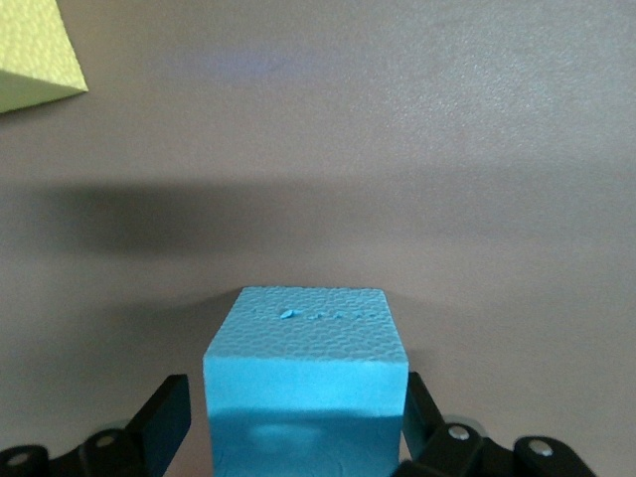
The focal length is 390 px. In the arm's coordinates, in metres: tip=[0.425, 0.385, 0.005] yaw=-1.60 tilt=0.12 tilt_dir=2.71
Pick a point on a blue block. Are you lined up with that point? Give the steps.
Blue block: pixel (305, 365)
Going straight down, the gripper lands at: (294, 380)
Error right in the image: about 0.009 m
Error up in the image: about 0.036 m
Image right, in the arm's axes = (cos(yaw), sin(yaw)) = (cos(-1.60), sin(-1.60)) = (-0.029, -1.000)
Image up, in the arm's axes = (-sin(yaw), cos(yaw)) = (1.000, -0.029)
Move = error right * image right + error up * image up = 0.009 * (-0.029, -1.000) + 0.036 * (1.000, -0.029) = (0.036, -0.010) m
Goal = tip + move = (0.425, 0.385) + (0.036, -0.010) = (0.461, 0.375) m
Distance to move = sqrt(0.036^2 + (-0.010)^2) = 0.037 m
Lined up (within 0.02 m)? 0.037 >= 0.02, so no
